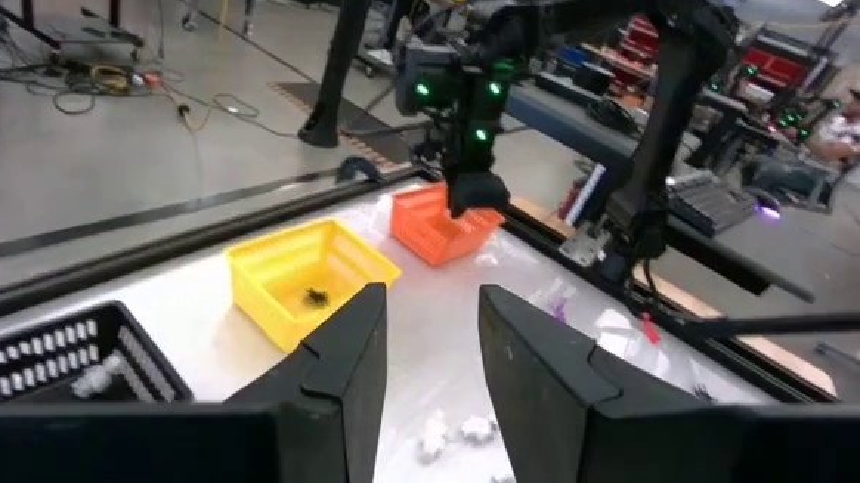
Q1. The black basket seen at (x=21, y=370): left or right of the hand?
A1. Left.

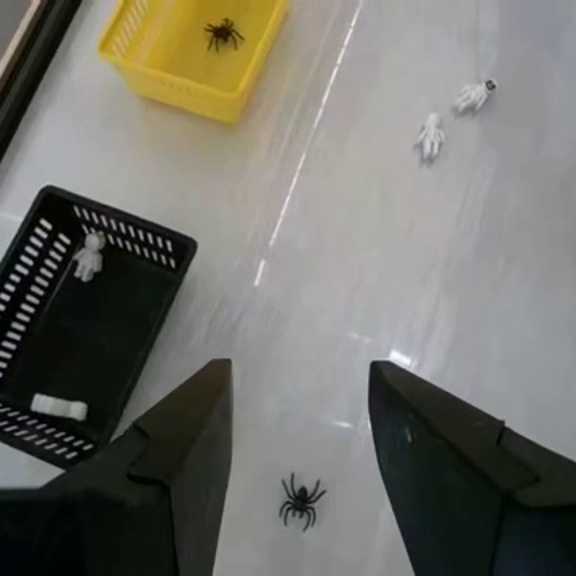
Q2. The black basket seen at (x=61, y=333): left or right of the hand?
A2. Left.

